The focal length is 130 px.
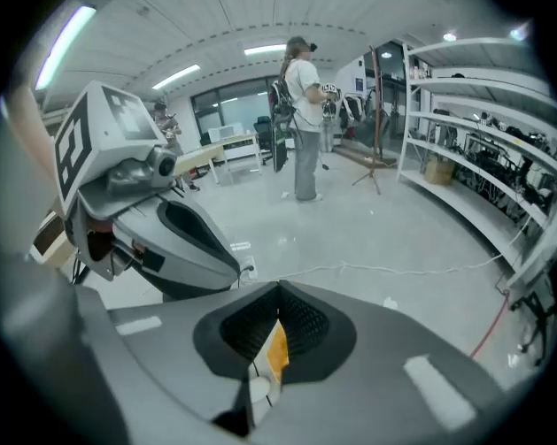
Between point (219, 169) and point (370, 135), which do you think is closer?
point (370, 135)

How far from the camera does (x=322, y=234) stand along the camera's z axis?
1023mm

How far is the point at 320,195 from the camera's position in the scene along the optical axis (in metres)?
1.491

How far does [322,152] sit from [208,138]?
3599 millimetres

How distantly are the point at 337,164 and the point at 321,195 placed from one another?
4.690ft

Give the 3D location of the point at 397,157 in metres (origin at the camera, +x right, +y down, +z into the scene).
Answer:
(2.268, -1.225, 1.900)

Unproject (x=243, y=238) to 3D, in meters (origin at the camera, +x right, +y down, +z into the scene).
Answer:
(-0.303, 0.137, 1.129)

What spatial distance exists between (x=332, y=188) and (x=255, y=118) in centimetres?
403.6

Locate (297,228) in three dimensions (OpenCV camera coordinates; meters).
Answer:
(0.157, 0.053, 1.129)

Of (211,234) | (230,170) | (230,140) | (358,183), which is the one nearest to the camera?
(211,234)

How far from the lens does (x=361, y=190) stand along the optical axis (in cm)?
148.0

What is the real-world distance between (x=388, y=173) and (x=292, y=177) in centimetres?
165.5

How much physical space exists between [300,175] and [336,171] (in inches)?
48.13

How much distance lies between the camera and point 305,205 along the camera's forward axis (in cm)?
139.3

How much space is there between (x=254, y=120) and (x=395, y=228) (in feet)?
15.993

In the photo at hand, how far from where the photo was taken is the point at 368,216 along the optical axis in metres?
1.100

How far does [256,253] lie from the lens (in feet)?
3.207

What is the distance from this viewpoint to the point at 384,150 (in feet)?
7.085

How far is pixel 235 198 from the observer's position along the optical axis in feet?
5.864

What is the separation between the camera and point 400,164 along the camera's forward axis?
1.422m

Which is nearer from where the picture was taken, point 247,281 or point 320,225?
point 247,281

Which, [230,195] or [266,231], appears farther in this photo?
[230,195]

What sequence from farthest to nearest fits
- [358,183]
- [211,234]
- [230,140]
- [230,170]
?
[230,170] > [230,140] > [358,183] > [211,234]
